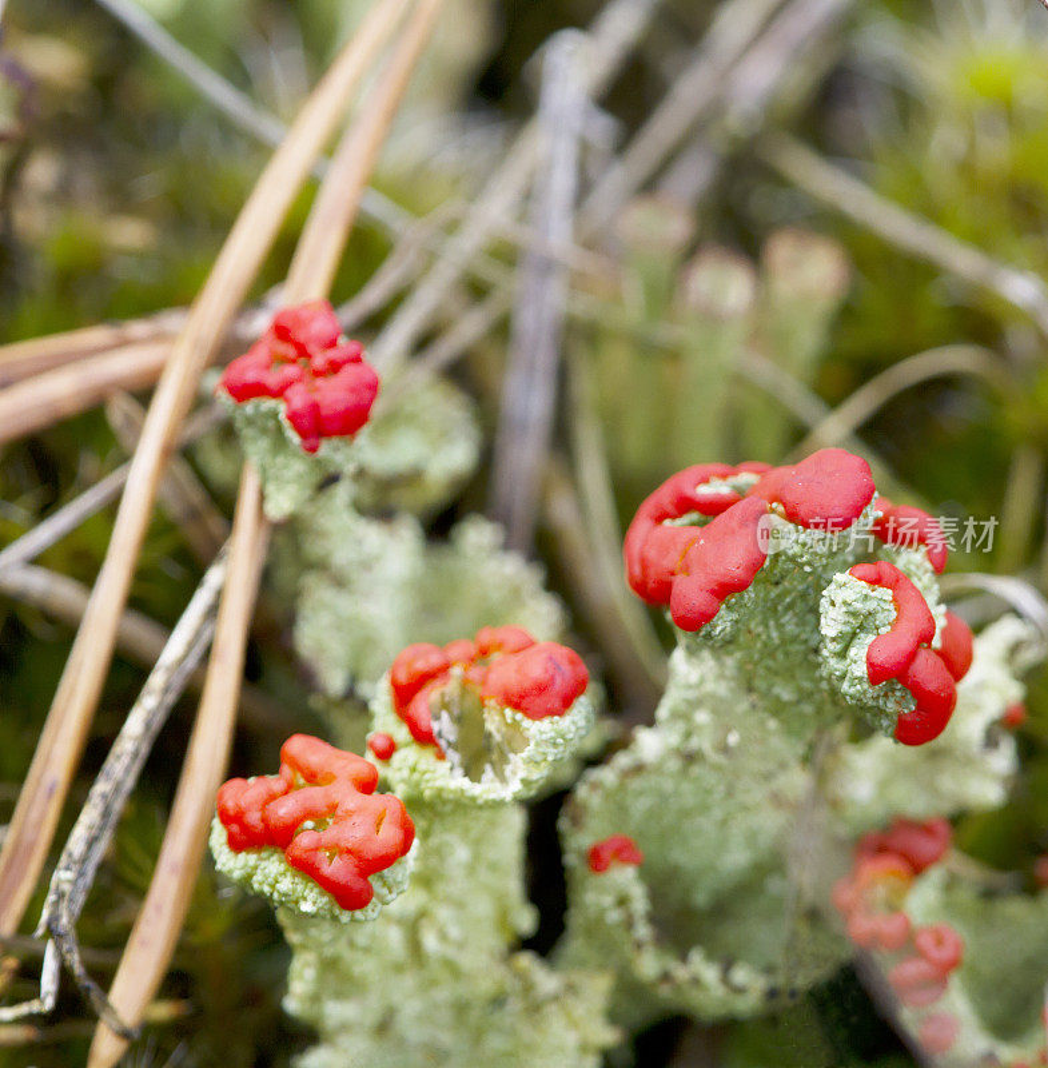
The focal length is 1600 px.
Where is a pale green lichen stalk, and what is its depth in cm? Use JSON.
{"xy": [768, 786], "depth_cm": 5.5}
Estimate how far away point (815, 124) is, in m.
0.095
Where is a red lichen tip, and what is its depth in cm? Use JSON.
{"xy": [733, 526], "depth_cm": 4.7}
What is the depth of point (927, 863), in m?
0.058
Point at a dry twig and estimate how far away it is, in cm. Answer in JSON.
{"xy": [540, 303], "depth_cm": 7.6}
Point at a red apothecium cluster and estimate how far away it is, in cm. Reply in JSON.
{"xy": [330, 815], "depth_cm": 4.7}
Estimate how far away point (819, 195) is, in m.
0.087
